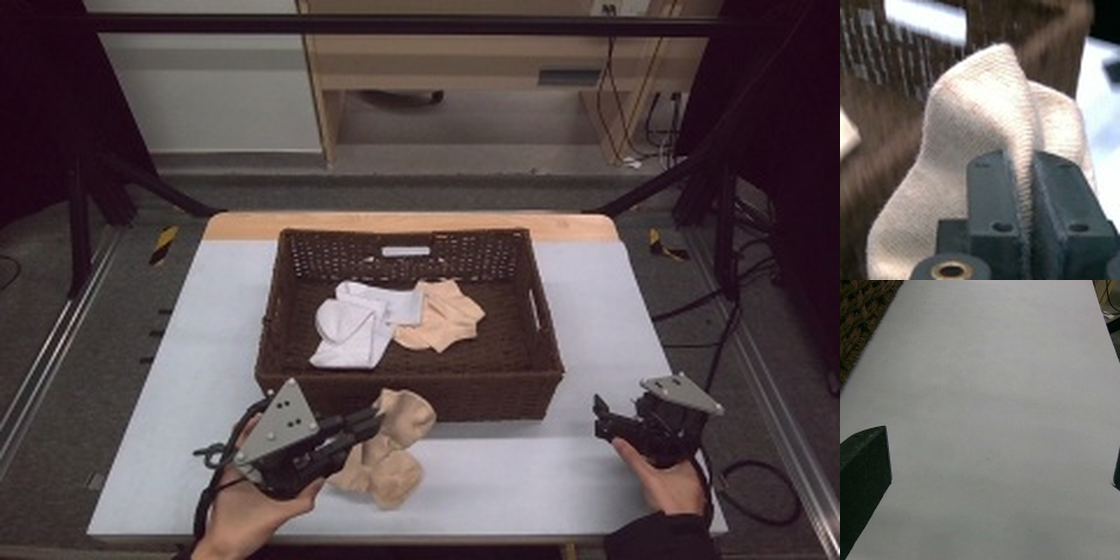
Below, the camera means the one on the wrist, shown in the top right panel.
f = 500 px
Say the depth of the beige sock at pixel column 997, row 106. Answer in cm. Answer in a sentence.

I'd say 11.4 centimetres.

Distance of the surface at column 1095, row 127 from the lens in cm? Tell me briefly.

44.2 centimetres from the camera.

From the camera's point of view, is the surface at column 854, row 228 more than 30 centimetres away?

No

